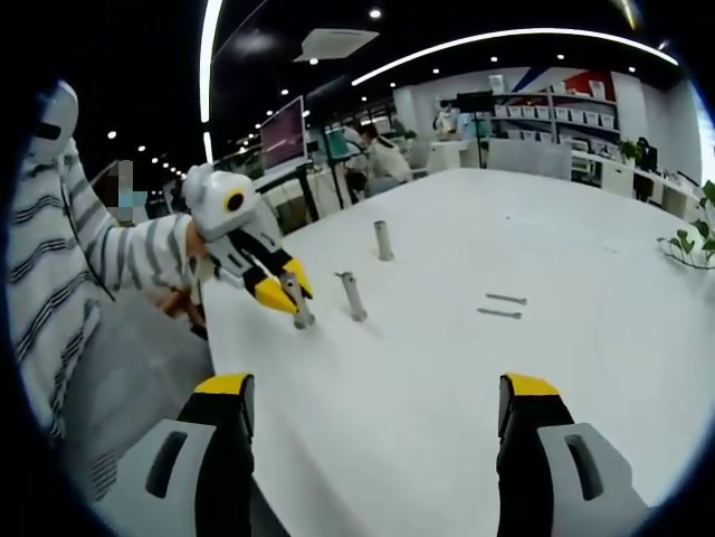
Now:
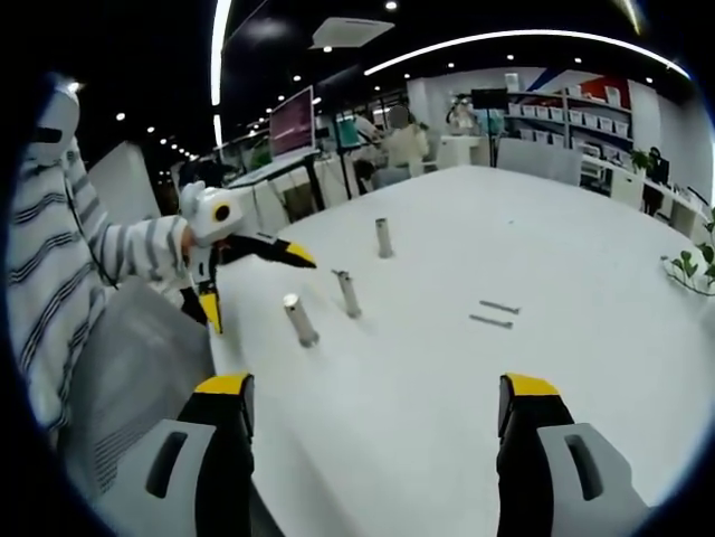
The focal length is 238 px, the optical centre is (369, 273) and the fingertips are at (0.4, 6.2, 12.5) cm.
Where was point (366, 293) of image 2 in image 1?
[369, 297]
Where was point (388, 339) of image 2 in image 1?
[395, 338]
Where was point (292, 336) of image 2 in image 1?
[295, 337]
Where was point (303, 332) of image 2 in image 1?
[306, 334]
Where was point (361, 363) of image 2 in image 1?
[368, 363]
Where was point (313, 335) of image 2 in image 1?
[316, 337]
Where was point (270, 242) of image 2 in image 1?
[271, 249]
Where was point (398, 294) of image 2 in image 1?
[402, 294]
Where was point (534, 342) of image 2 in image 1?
[543, 331]
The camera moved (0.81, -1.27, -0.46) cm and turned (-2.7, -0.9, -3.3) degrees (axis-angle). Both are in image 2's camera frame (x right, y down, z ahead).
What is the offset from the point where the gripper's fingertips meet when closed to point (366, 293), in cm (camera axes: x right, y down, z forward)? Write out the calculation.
In image 1: (369, 297)
Lens distortion: small
Without the rotation = (369, 297) rotated by (2.7, 0.9, 3.3) degrees = (372, 286)
Shift in y = 286 - 293 = -7 px, too small to triangulate
Estimated depth ≈ 32.9 cm
Right of the camera = (x - centre x) · depth / focal length = (366 - 369) · 32.9 / 238 = -0.4 cm
Down from the camera = (y - centre y) · depth / focal length = (293 - 273) · 32.9 / 238 = 2.8 cm
From the fingertips = (right, down, depth) - fingertips = (-0.4, 2.8, 32.9) - (0.4, 6.2, 12.5) = (-0.8, -3.4, 20.4) cm
If I closed now, would that point be between the fingertips? no
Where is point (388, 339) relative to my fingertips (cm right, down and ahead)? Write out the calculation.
In image 1: (395, 338)
Lens distortion: too large to triangulate
Estimated depth ≈ 25.5 cm
Right of the camera ≈ 2.1 cm
Down from the camera ≈ 7.3 cm
From the fingertips = (right, down, depth) - fingertips = (2.1, 7.3, 25.5) - (0.4, 6.2, 12.5) = (1.7, 1.1, 13.0) cm
If I closed now, would that point be between the fingertips? no
